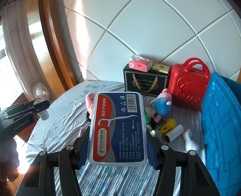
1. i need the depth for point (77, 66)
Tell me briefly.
87.1 cm.
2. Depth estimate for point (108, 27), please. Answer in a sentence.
It's roughly 55.9 cm from the lens.
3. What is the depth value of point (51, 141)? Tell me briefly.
44.1 cm or so.
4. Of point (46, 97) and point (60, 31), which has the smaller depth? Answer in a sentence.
Pretty sure it's point (60, 31).
